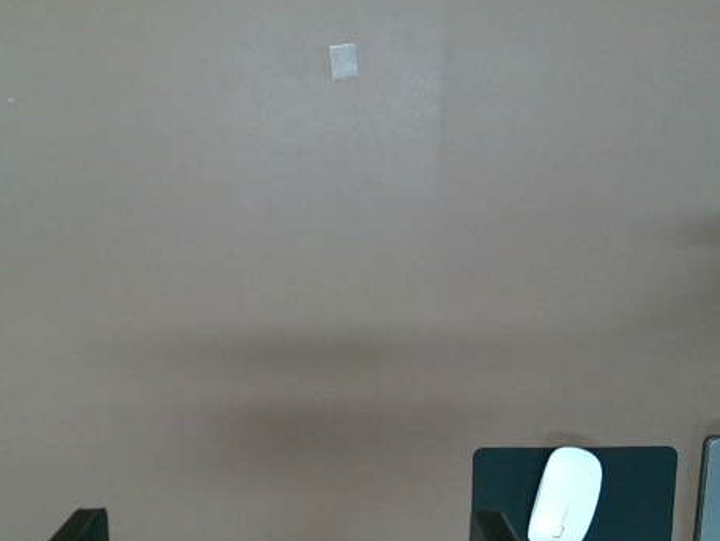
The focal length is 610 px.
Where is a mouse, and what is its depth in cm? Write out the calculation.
Pixel: (566, 499)
Edge pixels: (537, 490), (596, 508)
Size in the image = sqrt((596 - 537)^2 + (508 - 490)^2) = 62 px
Physical size ≈ 6.1 cm
Distance = focal length * physical size / size in the image = 610 * 6.1 / 62 = 60.0 cm
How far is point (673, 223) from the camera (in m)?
0.58
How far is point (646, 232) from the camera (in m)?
0.58
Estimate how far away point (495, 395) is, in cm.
61.6
